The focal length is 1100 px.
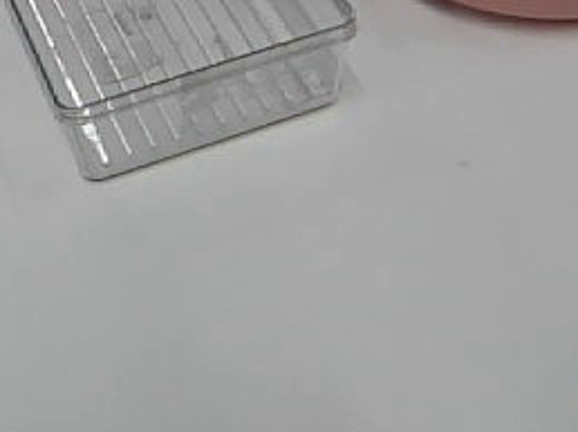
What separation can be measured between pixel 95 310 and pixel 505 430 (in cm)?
16.0

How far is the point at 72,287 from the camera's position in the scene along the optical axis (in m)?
0.435

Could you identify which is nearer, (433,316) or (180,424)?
(180,424)

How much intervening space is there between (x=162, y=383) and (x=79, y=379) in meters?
0.031

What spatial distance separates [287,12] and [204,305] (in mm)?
174

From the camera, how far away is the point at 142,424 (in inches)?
15.63

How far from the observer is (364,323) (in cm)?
42.6

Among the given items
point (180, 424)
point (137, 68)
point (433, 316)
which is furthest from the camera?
point (137, 68)

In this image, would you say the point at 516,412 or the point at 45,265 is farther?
the point at 45,265

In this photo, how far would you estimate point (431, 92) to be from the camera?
19.92 inches

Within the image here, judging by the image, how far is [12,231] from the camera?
0.453 meters

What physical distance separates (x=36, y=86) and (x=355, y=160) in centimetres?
15.2

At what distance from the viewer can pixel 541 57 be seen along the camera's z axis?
1.705 feet

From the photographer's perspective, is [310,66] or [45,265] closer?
[45,265]

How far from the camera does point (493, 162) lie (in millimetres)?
478

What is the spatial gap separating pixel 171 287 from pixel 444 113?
15.1 centimetres

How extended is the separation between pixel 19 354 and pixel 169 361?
2.24 inches

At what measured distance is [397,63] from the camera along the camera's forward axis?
51.8 cm

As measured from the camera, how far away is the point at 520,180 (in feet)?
1.548

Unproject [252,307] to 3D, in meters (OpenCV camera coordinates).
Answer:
(-0.014, 0.036, 0.430)

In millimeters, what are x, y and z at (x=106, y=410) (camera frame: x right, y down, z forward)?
(-66, 71, 401)

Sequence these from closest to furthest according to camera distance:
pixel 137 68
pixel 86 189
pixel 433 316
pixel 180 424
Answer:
pixel 180 424
pixel 433 316
pixel 86 189
pixel 137 68

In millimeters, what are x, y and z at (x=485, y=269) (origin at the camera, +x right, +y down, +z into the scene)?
(77, 21, 442)
